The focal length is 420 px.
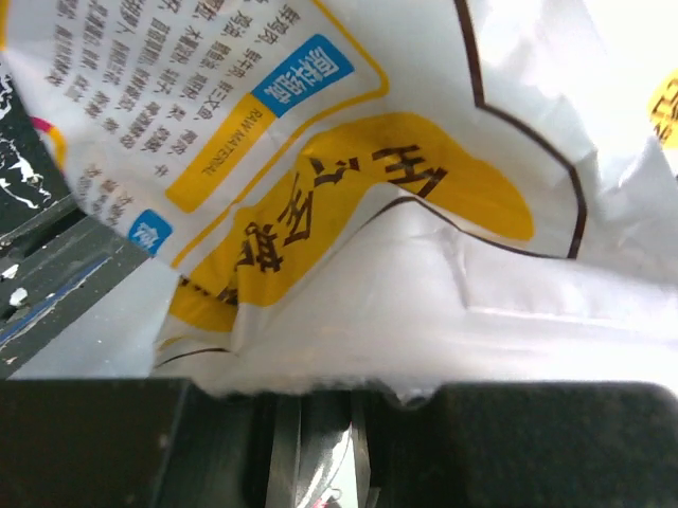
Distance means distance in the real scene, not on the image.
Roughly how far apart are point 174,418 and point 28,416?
0.037 feet

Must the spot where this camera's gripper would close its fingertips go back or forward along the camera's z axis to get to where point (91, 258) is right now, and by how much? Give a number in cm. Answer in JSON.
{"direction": "forward", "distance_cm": 18.8}

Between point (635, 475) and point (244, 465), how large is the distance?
0.041m

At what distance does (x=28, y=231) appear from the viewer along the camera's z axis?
0.257 metres

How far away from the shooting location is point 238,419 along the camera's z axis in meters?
0.045

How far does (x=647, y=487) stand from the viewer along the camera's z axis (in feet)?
0.095

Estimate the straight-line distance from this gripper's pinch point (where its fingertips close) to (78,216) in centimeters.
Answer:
23.3

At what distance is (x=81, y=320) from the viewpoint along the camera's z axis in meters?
0.382

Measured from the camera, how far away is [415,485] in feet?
0.139

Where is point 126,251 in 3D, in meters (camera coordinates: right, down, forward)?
(-0.186, -0.006, 0.374)

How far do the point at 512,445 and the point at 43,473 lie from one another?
0.034m

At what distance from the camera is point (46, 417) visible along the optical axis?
0.103ft

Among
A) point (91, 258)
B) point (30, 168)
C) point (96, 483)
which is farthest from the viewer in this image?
point (91, 258)

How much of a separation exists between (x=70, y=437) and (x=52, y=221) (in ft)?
0.971

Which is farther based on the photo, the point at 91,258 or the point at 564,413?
the point at 91,258

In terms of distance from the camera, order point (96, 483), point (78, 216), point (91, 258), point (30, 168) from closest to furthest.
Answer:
point (96, 483) → point (30, 168) → point (78, 216) → point (91, 258)

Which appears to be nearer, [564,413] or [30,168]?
[564,413]

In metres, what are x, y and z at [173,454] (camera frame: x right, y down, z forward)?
(-0.012, 0.014, 0.030)

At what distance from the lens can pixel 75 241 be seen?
1.008 feet

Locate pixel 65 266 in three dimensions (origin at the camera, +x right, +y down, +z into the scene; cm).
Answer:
(-20.3, 0.7, 31.4)

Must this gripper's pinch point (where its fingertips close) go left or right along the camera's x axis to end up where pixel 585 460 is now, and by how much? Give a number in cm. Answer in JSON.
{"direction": "right", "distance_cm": 2.0}

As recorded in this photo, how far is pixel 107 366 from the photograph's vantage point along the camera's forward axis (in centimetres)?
51.9

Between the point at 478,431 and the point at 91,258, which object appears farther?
the point at 91,258

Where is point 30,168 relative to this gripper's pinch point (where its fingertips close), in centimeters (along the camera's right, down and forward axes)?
(-16.4, -6.7, 7.6)

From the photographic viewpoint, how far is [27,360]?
344mm
